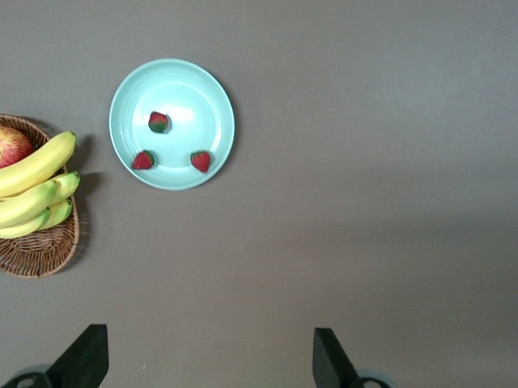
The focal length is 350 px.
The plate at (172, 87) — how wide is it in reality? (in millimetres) 197 mm.
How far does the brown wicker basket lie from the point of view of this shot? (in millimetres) 623 mm.
